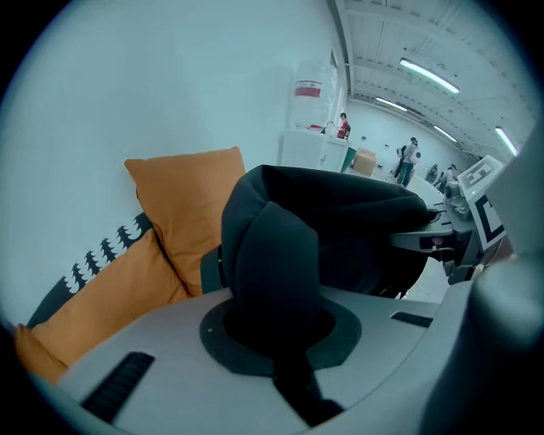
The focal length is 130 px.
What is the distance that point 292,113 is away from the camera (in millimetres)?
726

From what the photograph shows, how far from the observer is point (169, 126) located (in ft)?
0.884

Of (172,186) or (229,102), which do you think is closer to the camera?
(172,186)

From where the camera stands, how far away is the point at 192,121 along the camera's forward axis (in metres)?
0.321

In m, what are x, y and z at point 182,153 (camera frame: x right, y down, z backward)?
(-0.296, -0.212, -0.345)

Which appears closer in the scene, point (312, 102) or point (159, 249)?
point (159, 249)

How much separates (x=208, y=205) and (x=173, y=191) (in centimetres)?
9.8

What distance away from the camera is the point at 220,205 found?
1.192 feet

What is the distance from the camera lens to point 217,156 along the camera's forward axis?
0.386 m

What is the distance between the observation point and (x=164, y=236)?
0.907ft

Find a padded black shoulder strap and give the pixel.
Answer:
(272, 279)

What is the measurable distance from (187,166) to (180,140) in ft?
0.414

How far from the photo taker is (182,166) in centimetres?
28.9

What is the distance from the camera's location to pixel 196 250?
0.316 metres

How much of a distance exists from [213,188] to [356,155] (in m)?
4.104

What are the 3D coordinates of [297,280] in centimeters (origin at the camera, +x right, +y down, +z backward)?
(1.4, 3.5, -6.5)

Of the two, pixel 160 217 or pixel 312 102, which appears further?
pixel 312 102

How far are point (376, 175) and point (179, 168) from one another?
15.451 ft
